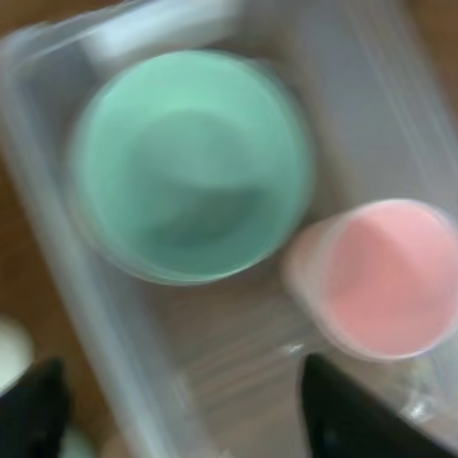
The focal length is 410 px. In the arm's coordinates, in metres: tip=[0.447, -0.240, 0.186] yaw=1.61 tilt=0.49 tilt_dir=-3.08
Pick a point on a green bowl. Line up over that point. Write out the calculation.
Green bowl: at (191, 160)
Going straight down, the gripper lands at: (191, 288)
Error right in the image ~ -0.001 m
Error up in the image ~ 0.084 m
Image right, in the arm's axes = (cos(yaw), sin(yaw)) = (cos(1.61), sin(1.61)) = (-0.039, 0.999)
Image up, in the arm's axes = (-sin(yaw), cos(yaw)) = (-0.999, -0.039)
Move = error right * image right + error up * image up = -0.001 * (-0.039, 0.999) + 0.084 * (-0.999, -0.039) = (-0.084, -0.004) m
Goal = tip + move = (0.447, -0.240) + (-0.084, -0.004) = (0.363, -0.244) m
Length of the move = sqrt((-0.084)**2 + (-0.004)**2) = 0.084 m
Lined up already (within 0.02 m)? 0.084 >= 0.02, so no
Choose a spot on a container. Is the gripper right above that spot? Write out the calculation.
Container: at (196, 349)
Going straight down, the gripper lands at: (191, 288)
Error right in the image ~ 0.003 m
Error up in the image ~ -0.041 m
Image right, in the arm's axes = (cos(yaw), sin(yaw)) = (cos(1.61), sin(1.61)) = (-0.039, 0.999)
Image up, in the arm's axes = (-sin(yaw), cos(yaw)) = (-0.999, -0.039)
Move = error right * image right + error up * image up = 0.003 * (-0.039, 0.999) + (-0.041) * (-0.999, -0.039) = (0.041, 0.005) m
Goal = tip + move = (0.447, -0.240) + (0.041, 0.005) = (0.488, -0.235) m
Length of the move = sqrt(0.041**2 + 0.005**2) = 0.041 m
Lined up (within 0.02 m)? 0.041 >= 0.02, so no
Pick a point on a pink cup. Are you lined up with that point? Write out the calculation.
Pink cup: at (378, 267)
Going straight down, the gripper lands at: (191, 288)
Error right in the image ~ 0.090 m
Error up in the image ~ 0.020 m
Image right, in the arm's axes = (cos(yaw), sin(yaw)) = (cos(1.61), sin(1.61)) = (-0.039, 0.999)
Image up, in the arm's axes = (-sin(yaw), cos(yaw)) = (-0.999, -0.039)
Move = error right * image right + error up * image up = 0.090 * (-0.039, 0.999) + 0.020 * (-0.999, -0.039) = (-0.023, 0.089) m
Goal = tip + move = (0.447, -0.240) + (-0.023, 0.089) = (0.424, -0.151) m
Length of the move = sqrt((-0.023)**2 + 0.089**2) = 0.092 m
Lined up (within 0.02 m)? 0.092 >= 0.02, so no
